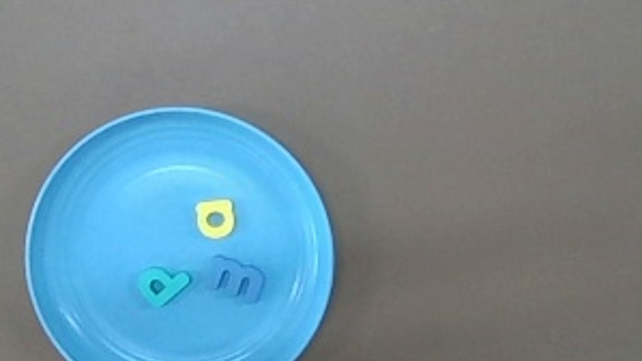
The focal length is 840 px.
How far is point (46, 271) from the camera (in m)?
0.541
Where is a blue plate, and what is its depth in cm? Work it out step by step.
Pixel: (174, 314)
Edge pixels: (26, 257), (331, 257)
Apparent span = 331 - 26 = 305 px
Real span ~ 19.6 cm
Depth = focal length * real span / apparent span = 840 * 19.6 / 305 = 54.0 cm
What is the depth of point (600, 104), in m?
0.548
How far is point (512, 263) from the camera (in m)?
0.560
